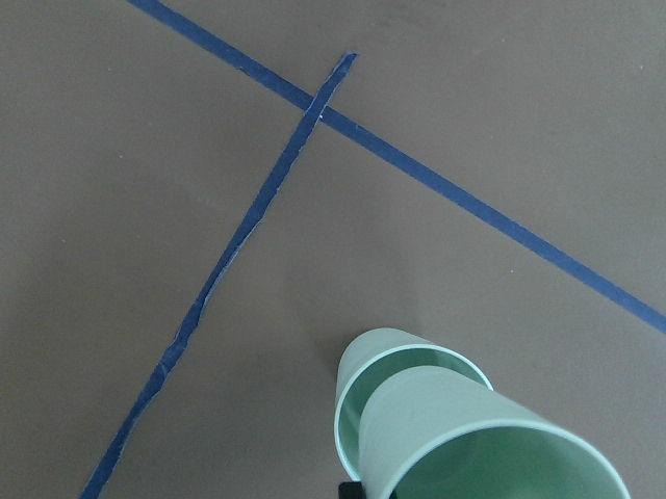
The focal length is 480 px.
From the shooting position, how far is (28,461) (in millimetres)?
280

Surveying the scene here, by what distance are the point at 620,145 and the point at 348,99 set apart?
0.559 feet

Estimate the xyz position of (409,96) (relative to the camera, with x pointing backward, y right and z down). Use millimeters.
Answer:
(-284, 45, -92)

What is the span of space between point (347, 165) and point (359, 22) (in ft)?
0.271

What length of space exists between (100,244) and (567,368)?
292 mm

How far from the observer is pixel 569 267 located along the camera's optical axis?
0.299 metres

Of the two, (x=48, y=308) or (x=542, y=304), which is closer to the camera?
(x=48, y=308)

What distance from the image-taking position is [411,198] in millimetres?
288

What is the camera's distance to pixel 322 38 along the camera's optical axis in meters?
0.278

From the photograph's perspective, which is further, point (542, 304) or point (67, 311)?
point (542, 304)

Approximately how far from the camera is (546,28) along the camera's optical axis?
288 millimetres

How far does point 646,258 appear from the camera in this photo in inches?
11.91

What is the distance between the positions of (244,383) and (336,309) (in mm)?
70

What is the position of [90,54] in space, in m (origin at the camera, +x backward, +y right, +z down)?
(-0.269, -0.136, -0.110)

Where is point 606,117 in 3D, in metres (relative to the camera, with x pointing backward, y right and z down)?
(-0.294, 0.167, -0.082)

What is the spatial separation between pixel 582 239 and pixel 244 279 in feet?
0.683

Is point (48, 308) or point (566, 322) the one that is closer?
point (48, 308)

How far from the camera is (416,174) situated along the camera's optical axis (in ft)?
0.943

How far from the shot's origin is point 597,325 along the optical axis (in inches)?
11.93

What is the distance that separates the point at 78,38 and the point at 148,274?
0.450ft

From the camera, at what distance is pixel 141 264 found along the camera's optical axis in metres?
0.278
